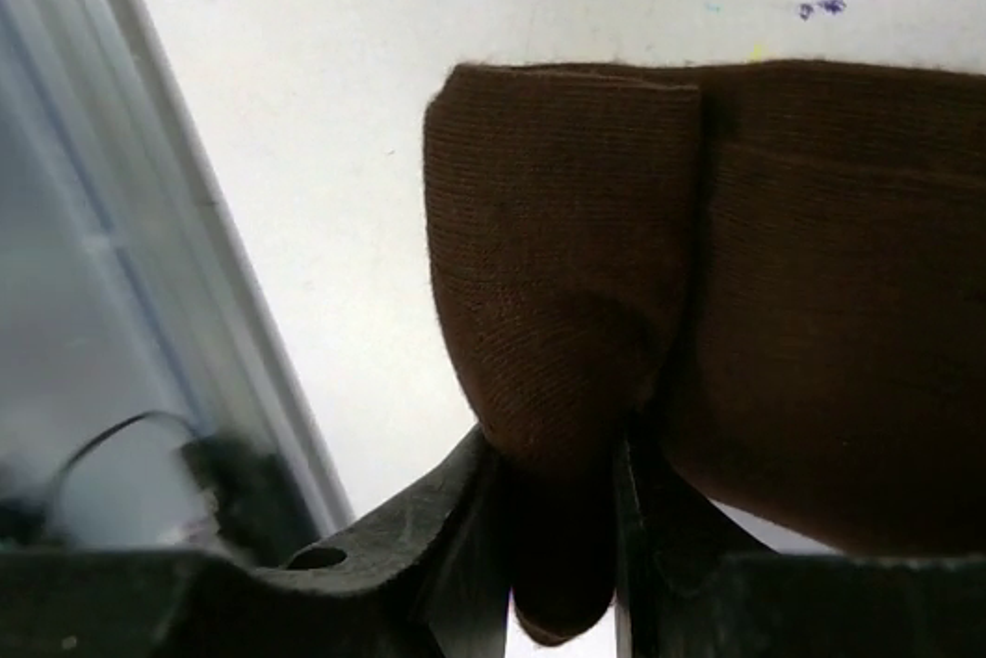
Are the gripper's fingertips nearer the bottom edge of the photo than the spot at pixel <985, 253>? yes
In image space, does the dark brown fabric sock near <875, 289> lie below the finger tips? no
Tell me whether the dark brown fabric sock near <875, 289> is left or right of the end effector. right
